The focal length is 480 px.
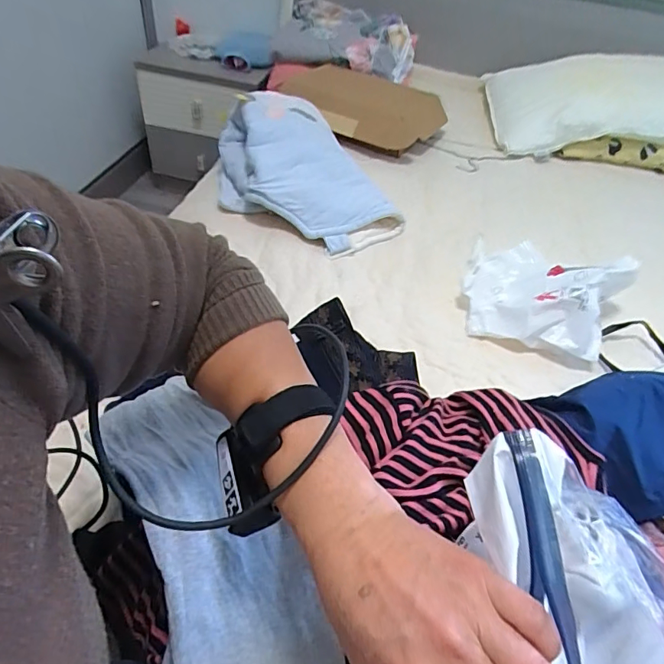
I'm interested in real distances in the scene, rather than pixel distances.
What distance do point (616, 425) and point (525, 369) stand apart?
285 millimetres

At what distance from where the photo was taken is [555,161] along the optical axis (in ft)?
4.38

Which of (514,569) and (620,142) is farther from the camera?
(620,142)

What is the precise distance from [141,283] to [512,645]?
0.26 metres

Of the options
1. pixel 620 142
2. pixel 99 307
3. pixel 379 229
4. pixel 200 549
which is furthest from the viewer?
pixel 620 142

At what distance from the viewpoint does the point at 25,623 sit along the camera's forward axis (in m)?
0.18

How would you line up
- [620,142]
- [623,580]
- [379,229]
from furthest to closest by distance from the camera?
[620,142] > [379,229] > [623,580]

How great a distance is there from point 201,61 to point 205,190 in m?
1.38

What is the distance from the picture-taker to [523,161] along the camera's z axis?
130.4cm

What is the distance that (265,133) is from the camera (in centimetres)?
101.2

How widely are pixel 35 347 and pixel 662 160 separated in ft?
5.28

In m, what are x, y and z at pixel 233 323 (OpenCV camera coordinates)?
(-0.065, -0.005, 0.318)

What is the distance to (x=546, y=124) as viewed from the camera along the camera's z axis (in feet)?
4.37

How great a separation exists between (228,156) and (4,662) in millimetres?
1130

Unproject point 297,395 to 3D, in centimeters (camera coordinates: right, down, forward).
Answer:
(-2.2, 4.1, 30.8)

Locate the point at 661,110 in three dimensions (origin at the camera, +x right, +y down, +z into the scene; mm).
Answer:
(866, -583, 1262)

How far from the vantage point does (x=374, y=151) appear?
4.139 ft

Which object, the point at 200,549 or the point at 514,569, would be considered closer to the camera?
the point at 514,569

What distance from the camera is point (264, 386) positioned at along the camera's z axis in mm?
306

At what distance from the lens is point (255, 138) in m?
1.05

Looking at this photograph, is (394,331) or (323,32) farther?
(323,32)

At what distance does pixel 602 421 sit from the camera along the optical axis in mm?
521

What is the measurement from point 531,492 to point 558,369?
619 mm
